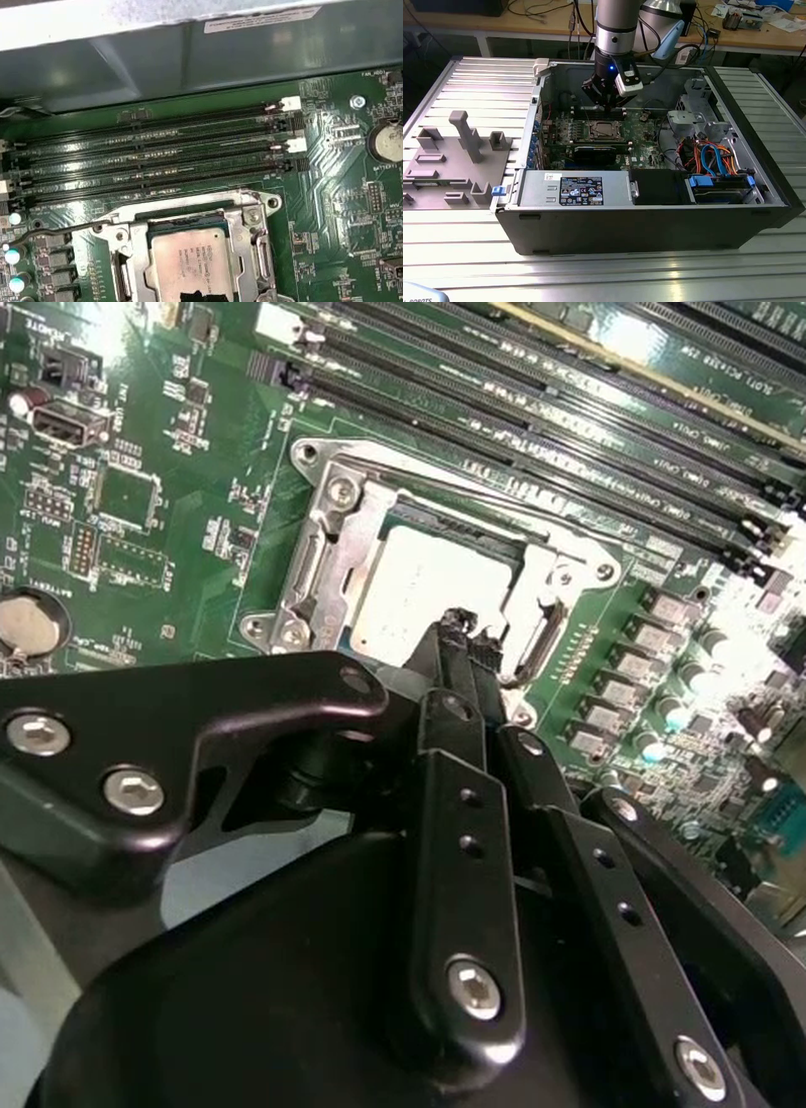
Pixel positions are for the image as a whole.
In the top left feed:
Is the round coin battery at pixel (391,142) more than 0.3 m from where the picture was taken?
no
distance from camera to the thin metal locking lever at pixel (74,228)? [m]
0.207 m
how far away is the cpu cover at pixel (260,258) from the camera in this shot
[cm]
20.8 cm
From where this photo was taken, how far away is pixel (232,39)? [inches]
4.8 in
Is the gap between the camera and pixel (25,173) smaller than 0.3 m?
yes
